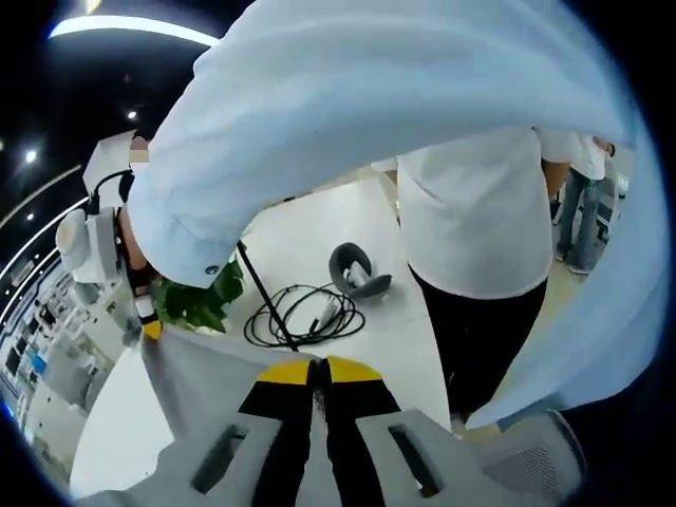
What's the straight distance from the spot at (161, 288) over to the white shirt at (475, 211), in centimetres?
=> 66.4 cm.
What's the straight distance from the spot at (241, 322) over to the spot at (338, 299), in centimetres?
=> 29.2 cm.
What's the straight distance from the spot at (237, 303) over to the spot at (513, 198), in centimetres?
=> 76.0 cm.
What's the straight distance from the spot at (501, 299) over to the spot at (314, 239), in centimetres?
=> 70.2 cm.
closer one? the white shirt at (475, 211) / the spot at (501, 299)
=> The white shirt at (475, 211).
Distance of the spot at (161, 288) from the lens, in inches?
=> 16.9 in.
